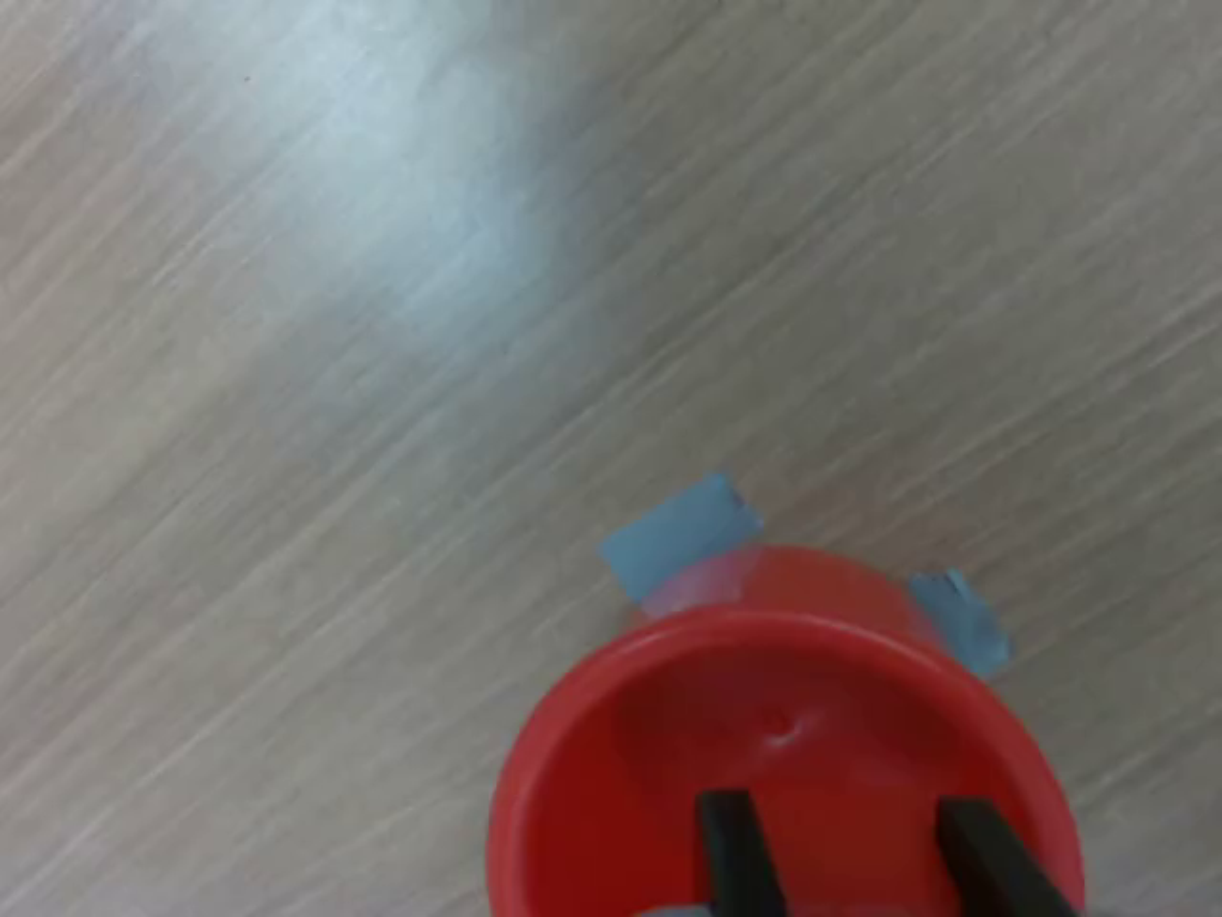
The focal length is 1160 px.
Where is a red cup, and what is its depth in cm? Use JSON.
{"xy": [799, 686], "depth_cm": 25.5}
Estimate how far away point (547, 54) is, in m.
0.244
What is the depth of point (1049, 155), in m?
0.232
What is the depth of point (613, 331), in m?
0.252
